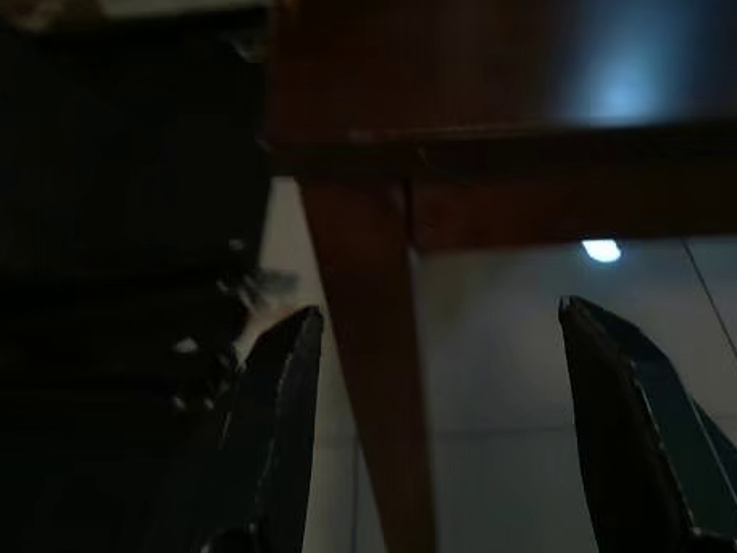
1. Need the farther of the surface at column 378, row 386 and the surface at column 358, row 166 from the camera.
The surface at column 378, row 386
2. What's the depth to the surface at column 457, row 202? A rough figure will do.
Around 26 centimetres
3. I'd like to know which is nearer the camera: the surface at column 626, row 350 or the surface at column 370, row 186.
The surface at column 626, row 350
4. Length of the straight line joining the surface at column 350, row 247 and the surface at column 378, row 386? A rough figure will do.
Around 11 centimetres
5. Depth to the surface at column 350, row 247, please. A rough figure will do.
Around 29 centimetres
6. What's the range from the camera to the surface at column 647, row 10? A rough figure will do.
Around 28 centimetres
